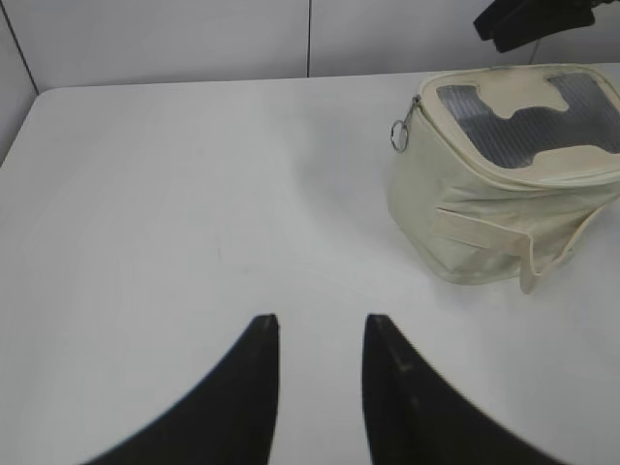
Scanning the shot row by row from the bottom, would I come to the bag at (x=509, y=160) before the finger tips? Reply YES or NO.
NO
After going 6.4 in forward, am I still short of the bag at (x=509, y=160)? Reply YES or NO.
YES
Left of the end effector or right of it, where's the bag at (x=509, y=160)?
right
